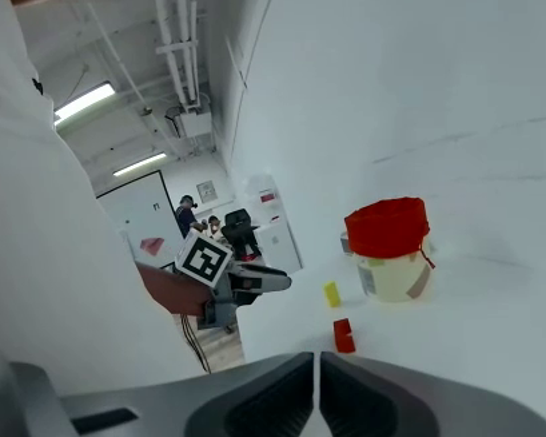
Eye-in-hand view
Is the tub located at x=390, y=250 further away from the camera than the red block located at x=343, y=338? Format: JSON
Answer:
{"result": true}
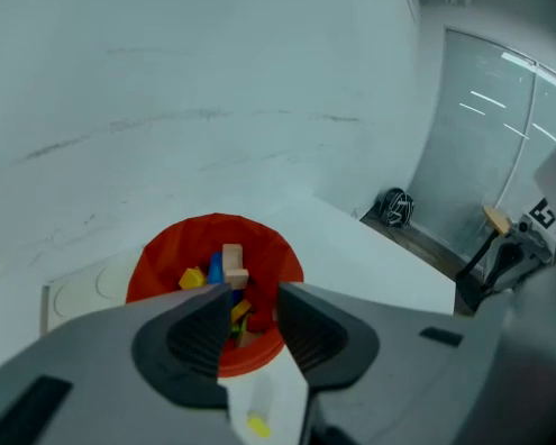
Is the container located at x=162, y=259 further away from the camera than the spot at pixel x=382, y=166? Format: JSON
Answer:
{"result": false}
